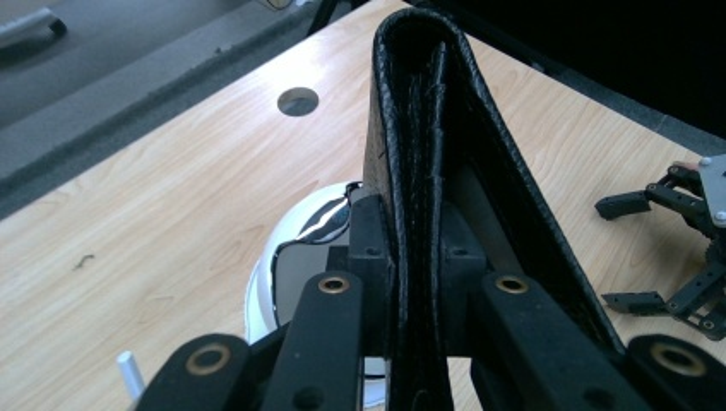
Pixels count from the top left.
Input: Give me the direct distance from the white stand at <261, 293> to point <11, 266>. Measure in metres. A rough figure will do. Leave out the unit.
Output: 0.28
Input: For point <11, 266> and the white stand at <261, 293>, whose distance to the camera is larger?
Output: point <11, 266>
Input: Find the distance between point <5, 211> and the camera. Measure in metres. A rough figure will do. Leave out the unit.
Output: 1.05
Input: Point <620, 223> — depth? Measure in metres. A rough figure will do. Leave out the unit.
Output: 0.36
